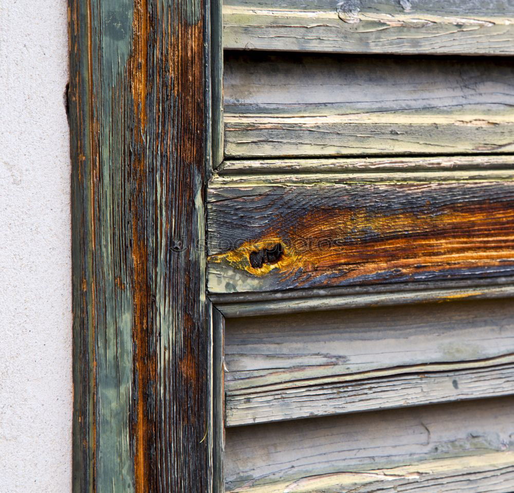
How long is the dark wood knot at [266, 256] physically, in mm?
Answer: 18 mm
